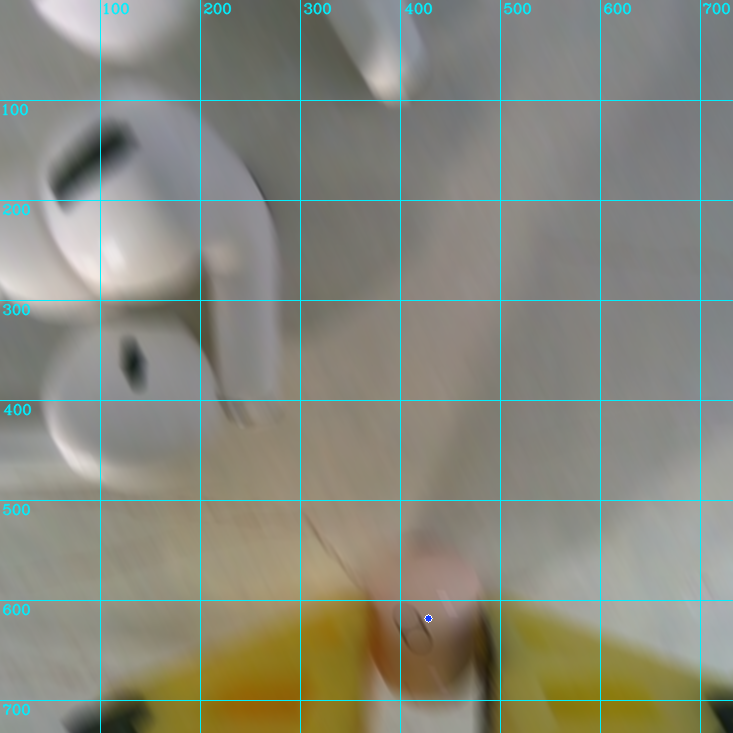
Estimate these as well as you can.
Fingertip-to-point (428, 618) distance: nine millimetres.
